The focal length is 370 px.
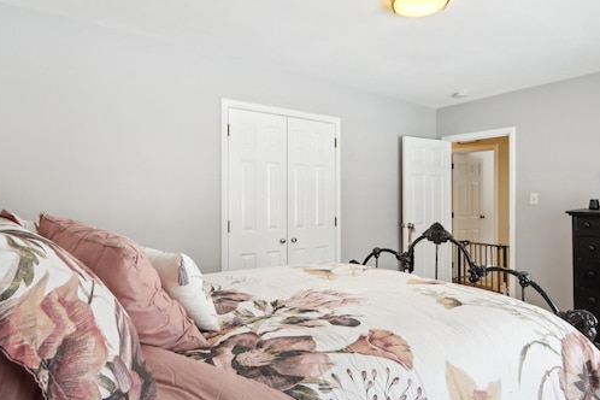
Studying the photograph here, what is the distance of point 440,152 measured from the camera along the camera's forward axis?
4482mm

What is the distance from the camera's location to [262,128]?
326 centimetres

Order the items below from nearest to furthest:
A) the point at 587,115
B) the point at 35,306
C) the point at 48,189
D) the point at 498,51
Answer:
the point at 35,306, the point at 48,189, the point at 498,51, the point at 587,115

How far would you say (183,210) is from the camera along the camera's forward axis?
2887 millimetres

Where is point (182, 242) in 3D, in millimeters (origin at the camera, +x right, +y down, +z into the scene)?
(-907, 330, 2884)

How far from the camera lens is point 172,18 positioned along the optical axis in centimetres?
245

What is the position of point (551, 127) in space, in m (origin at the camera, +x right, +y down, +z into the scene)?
(2.55, -0.74, 3.66)

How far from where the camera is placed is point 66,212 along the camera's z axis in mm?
2451

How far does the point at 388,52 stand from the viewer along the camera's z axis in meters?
2.96

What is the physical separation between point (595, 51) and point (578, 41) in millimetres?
321

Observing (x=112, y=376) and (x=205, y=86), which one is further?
(x=205, y=86)

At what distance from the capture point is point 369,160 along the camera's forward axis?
3997 mm

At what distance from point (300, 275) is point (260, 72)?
6.58 ft

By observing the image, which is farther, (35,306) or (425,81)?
(425,81)

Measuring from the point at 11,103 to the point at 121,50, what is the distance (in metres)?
0.76

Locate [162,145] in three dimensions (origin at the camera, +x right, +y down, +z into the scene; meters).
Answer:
(-1.03, -0.41, 2.78)

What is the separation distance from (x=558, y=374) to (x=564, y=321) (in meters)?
0.31

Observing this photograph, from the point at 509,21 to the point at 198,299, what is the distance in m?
2.59

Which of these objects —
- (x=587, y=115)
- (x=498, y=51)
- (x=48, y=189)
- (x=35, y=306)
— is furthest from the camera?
(x=587, y=115)

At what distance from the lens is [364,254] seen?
396 centimetres

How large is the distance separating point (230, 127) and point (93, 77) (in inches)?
40.1

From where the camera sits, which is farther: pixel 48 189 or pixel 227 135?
pixel 227 135

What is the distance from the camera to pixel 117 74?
2.61 metres
